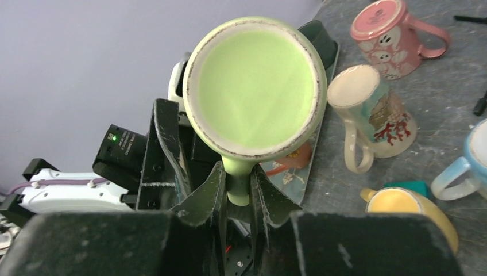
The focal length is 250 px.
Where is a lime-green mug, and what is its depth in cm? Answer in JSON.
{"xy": [254, 80], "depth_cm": 10.0}
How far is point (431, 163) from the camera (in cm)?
35.3
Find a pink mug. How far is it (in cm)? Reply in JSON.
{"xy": [384, 25], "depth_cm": 38.4}
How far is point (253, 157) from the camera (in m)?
0.10
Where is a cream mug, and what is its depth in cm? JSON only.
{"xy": [381, 129], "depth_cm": 35.1}
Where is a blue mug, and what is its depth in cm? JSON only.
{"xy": [471, 163], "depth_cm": 25.5}
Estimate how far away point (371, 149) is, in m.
0.39
